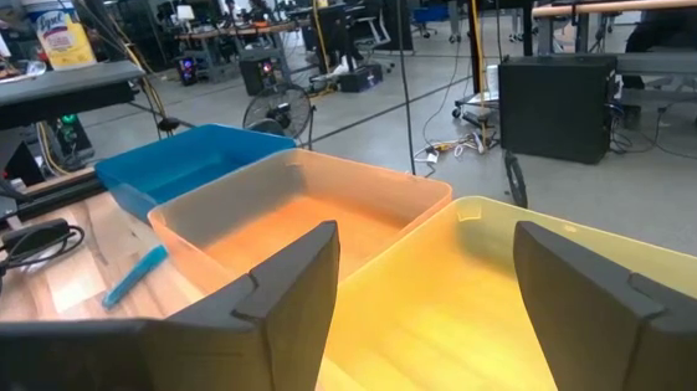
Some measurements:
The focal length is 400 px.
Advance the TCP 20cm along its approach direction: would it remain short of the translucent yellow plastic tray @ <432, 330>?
nope
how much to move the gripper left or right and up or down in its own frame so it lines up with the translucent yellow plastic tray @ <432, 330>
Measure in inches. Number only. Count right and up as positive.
[+0.8, -6.3]
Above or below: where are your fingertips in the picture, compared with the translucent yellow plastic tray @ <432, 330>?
above
